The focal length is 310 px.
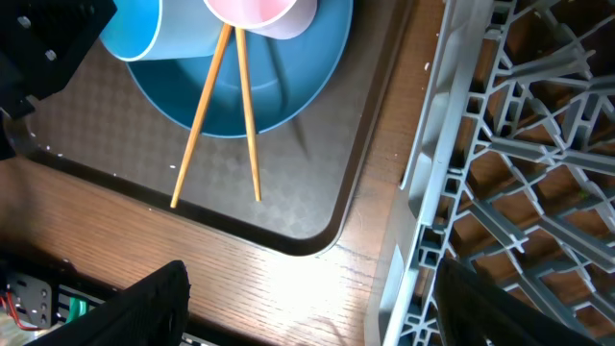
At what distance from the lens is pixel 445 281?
8.8 cm

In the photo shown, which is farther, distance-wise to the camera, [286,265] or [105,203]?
[105,203]

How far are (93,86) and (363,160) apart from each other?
29.9 centimetres

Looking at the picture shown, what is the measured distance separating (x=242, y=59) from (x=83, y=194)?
27.2 cm

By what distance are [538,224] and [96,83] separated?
442mm

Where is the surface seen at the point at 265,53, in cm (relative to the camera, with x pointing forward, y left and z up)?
(28.4, 3.6, 10.8)

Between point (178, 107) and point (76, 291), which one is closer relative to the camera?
point (178, 107)

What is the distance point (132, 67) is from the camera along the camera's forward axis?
267 millimetres

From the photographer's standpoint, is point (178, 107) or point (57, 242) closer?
point (178, 107)

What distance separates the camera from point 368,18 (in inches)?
10.30

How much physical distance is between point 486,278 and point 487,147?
0.12 metres

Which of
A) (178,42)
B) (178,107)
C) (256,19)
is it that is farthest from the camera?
(178,107)

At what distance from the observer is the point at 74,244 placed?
38.6 centimetres

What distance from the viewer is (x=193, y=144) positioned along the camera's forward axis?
256 millimetres

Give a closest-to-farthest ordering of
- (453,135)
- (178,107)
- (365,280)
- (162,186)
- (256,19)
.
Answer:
(453,135)
(256,19)
(178,107)
(365,280)
(162,186)

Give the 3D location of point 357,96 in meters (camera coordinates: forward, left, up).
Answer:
(0.275, -0.047, 0.066)

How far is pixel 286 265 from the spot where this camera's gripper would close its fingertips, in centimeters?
23.8

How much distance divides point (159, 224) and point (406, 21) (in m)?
0.33

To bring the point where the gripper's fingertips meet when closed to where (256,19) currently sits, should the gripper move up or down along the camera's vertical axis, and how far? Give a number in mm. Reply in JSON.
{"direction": "up", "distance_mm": 132}

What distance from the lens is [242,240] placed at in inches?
12.55

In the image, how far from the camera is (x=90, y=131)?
0.35 metres

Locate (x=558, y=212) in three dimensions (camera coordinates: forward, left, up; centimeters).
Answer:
(24.6, -20.3, -3.3)

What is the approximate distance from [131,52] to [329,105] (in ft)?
0.52

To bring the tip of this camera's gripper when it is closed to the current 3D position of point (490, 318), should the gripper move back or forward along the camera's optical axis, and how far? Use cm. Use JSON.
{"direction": "back", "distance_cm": 2.8}

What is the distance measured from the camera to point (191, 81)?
0.988 ft

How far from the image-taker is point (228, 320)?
1.160 ft

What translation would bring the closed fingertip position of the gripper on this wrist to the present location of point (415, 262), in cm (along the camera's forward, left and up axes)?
(9.6, -6.8, -2.1)
